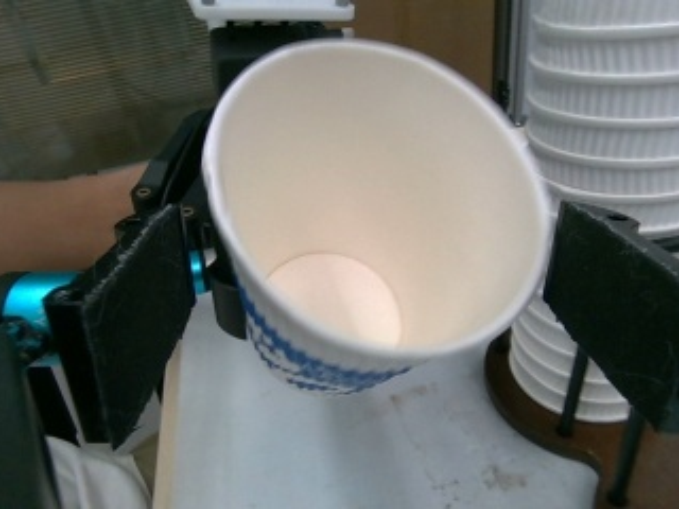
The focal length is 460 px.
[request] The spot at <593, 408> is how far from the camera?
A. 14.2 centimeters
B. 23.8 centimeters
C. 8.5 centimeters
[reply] B.
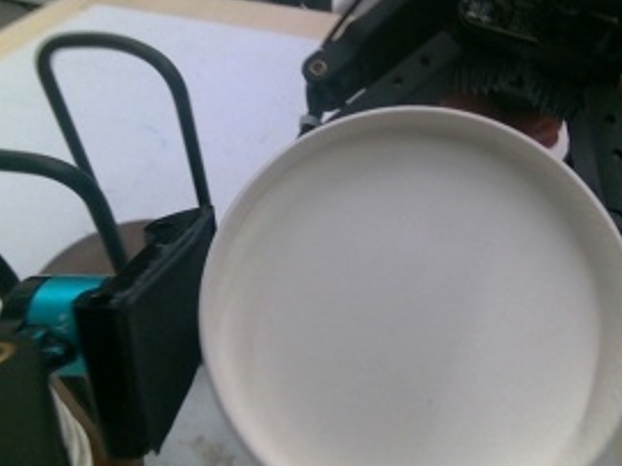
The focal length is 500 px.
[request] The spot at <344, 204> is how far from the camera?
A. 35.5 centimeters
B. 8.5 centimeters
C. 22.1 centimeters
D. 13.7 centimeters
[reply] B.
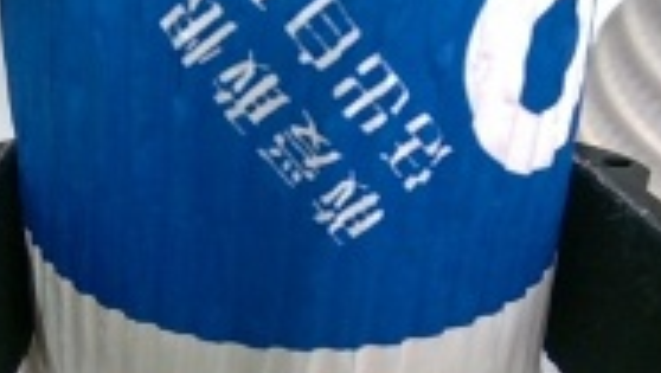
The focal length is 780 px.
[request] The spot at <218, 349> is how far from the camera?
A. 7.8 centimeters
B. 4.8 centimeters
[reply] A.
